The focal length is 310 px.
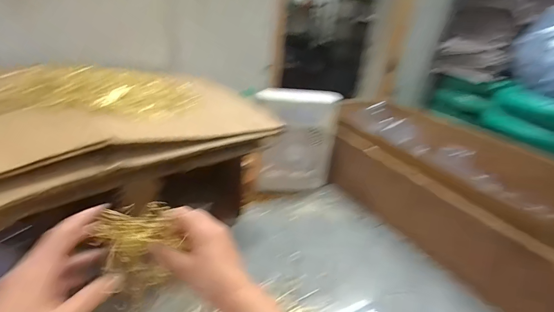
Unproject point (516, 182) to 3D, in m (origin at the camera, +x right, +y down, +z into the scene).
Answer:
(0.749, 0.083, 0.974)

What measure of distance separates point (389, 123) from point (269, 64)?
0.449 metres

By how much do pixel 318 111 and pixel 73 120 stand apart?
0.525 metres

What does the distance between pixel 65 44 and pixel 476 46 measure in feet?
5.133

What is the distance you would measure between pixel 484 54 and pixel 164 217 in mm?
1558

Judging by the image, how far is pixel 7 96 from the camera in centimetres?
47.0

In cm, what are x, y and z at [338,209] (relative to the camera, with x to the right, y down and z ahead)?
(15.4, 13.5, 78.1)

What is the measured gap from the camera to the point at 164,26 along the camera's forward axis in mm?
776

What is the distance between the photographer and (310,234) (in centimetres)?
67.8

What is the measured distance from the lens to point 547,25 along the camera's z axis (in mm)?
1128

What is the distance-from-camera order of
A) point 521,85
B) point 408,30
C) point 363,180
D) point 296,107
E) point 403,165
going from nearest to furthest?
point 403,165, point 296,107, point 363,180, point 521,85, point 408,30

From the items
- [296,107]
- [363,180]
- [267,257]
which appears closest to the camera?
[267,257]

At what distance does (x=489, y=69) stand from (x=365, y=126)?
2.432 feet

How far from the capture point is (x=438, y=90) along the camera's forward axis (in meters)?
1.578

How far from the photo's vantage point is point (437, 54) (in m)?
1.525

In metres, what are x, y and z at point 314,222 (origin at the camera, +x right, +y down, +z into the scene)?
(0.085, 0.153, 0.715)

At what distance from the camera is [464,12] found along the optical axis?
1.430 meters

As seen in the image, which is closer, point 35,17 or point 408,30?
point 35,17

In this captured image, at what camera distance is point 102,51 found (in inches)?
27.55

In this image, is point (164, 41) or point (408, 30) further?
point (408, 30)

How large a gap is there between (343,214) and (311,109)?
270 millimetres

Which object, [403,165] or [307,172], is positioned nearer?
[403,165]

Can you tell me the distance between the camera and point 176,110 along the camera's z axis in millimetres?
553
